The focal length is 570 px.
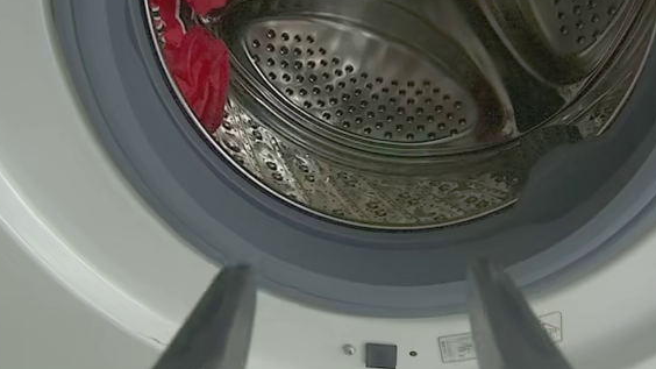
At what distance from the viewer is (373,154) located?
0.749 metres

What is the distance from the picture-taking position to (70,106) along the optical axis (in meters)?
0.339

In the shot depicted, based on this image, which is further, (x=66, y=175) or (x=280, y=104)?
(x=280, y=104)

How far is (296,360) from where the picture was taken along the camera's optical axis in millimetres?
408

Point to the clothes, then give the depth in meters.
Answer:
[201,75], 0.459 meters

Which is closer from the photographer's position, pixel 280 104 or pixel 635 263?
pixel 635 263

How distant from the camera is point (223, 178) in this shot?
40.4 centimetres

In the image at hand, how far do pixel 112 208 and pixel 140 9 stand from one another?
127 mm

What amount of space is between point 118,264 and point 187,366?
1.068ft

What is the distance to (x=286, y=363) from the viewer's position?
0.410m

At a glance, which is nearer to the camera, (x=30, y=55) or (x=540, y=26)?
(x=30, y=55)

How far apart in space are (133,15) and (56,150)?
9.5 centimetres

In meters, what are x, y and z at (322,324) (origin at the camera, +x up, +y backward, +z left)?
(-0.097, -0.391, 0.004)

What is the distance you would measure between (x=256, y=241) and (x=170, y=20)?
17.8 cm

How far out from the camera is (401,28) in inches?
26.49

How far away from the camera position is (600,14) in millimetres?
603

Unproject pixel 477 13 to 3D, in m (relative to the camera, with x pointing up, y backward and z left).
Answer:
(0.187, -0.644, -0.165)

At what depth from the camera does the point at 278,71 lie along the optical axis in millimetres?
726
